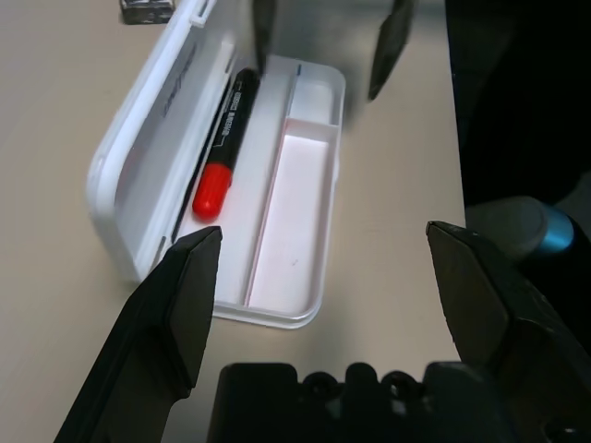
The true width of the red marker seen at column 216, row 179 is 16 mm.
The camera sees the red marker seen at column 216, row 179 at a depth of 212 mm.
